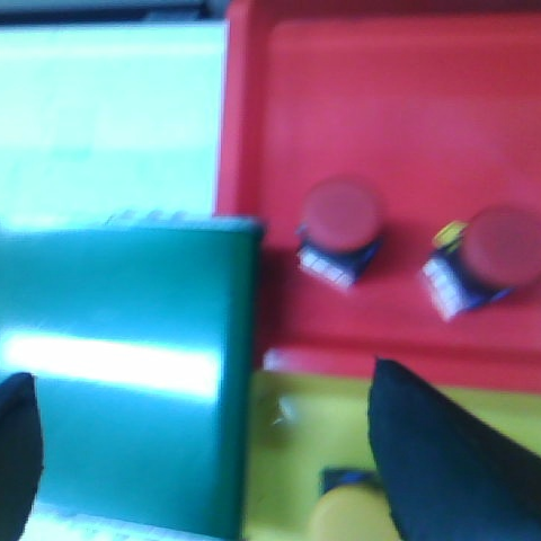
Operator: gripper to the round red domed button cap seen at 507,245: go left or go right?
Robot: Right
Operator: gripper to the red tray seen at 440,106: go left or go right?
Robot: Right
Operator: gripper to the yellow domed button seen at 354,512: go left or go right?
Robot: Right
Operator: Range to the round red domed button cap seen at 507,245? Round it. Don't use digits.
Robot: Twenty-four centimetres
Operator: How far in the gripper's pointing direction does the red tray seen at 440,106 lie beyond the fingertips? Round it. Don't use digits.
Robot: Twenty-six centimetres
